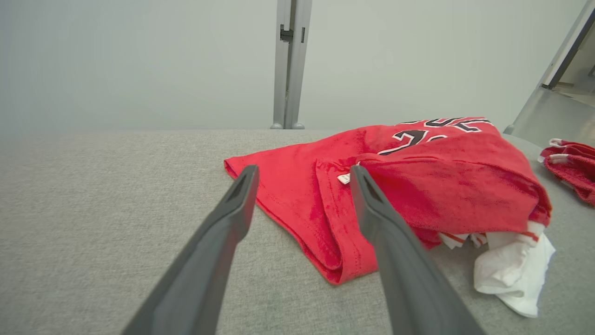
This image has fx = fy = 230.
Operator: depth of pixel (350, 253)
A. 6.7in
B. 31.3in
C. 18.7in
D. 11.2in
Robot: A
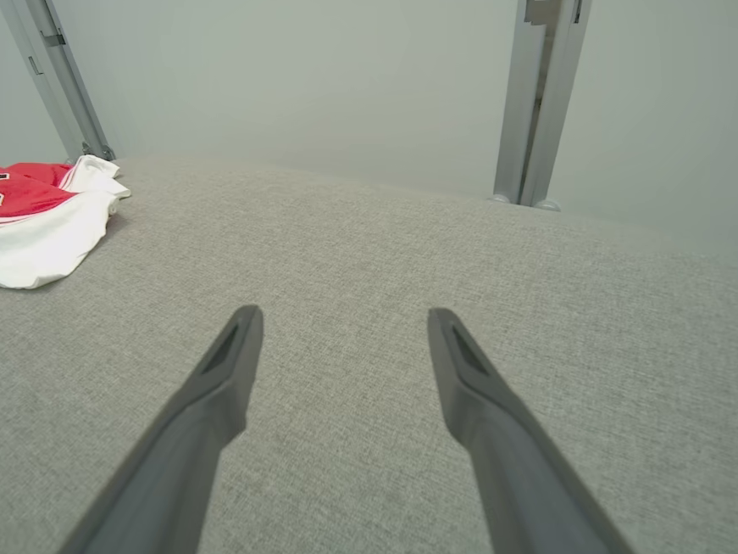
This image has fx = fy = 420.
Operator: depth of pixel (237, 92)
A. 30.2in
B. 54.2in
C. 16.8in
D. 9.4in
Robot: A
